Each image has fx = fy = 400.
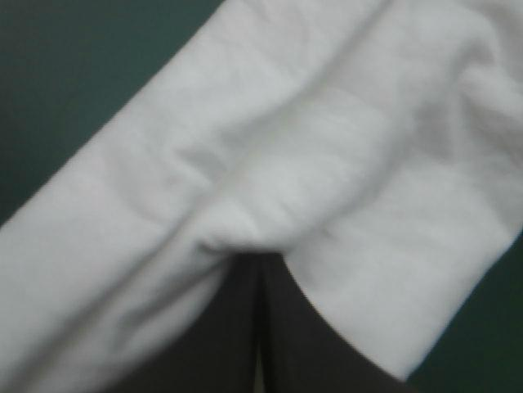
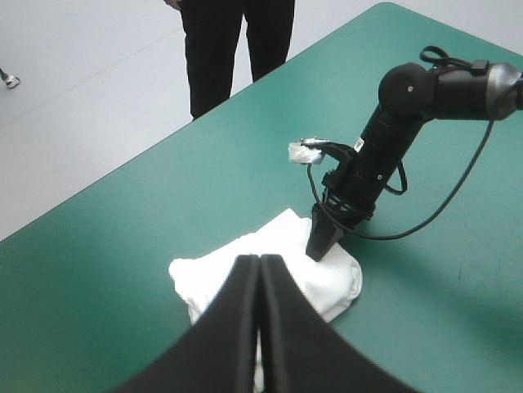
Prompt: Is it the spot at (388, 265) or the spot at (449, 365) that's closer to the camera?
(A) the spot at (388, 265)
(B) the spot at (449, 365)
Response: B

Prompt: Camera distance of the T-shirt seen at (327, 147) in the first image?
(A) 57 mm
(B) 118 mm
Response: B

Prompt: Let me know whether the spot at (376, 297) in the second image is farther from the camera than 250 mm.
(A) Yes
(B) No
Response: A

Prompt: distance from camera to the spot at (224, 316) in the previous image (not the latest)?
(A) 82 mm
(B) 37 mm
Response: A

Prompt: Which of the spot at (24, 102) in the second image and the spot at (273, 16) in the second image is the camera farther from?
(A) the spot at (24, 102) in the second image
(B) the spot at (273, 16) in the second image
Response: A

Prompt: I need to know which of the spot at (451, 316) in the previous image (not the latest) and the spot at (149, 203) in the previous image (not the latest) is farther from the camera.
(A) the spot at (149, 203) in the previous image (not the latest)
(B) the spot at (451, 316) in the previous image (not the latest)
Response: B

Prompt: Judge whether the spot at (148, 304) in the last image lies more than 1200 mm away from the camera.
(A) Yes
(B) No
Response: B

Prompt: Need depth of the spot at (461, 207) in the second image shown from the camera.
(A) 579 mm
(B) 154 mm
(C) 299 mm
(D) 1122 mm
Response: A

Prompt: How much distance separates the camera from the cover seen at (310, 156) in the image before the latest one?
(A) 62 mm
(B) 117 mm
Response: B

